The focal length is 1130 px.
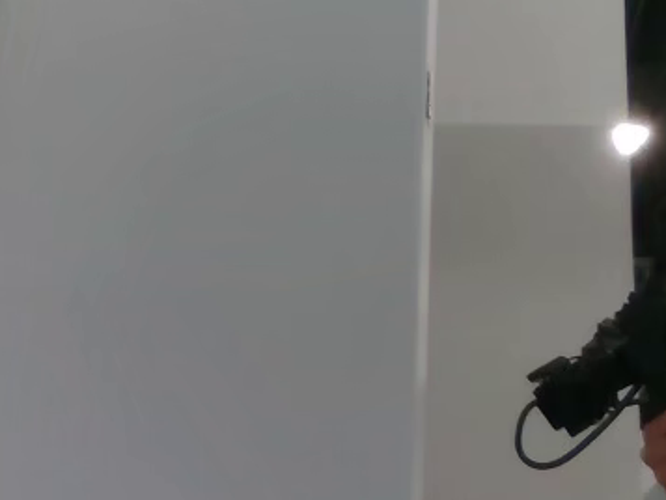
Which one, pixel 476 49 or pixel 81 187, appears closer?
pixel 81 187

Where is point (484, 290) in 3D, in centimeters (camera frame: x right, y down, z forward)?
(25.8, 6.9, 196.0)

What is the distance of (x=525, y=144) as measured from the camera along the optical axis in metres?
2.08

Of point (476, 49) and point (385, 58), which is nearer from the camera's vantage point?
point (385, 58)

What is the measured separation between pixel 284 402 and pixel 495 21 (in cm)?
151.8

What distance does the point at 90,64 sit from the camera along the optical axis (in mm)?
959

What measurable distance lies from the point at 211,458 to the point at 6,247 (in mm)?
244

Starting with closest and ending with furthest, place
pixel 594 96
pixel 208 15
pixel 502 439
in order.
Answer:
pixel 208 15 < pixel 502 439 < pixel 594 96

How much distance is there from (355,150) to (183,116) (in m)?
0.14

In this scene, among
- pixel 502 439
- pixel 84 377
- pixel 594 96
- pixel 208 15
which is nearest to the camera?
pixel 84 377

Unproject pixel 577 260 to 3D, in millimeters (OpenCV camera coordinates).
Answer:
(415, 18, 1962)

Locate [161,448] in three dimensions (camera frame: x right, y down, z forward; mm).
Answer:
(-125, 145, 816)

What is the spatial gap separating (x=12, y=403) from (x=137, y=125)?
24.9 cm

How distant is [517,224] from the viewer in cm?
200.7

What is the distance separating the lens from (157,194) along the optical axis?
903 mm

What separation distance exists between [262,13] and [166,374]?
1.064ft

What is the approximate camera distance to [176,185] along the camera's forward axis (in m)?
0.91

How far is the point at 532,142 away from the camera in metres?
2.08

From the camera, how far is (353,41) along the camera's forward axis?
37.28 inches

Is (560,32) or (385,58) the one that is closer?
(385,58)

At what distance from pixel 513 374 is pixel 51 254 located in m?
1.14

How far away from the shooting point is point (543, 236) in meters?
1.99

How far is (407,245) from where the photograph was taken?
868 mm
